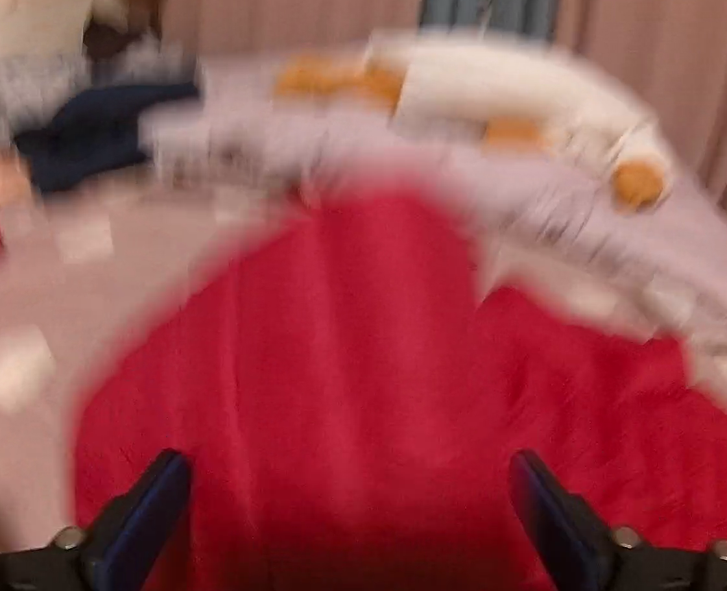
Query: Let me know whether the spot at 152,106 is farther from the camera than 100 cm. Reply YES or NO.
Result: NO
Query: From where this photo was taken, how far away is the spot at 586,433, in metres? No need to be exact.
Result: 0.19 m
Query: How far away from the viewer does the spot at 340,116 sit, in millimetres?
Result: 500 mm
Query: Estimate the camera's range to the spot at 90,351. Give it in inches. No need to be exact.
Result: 10 in
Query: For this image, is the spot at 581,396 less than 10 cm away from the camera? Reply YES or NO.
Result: NO
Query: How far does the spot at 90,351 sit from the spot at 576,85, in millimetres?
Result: 688 mm
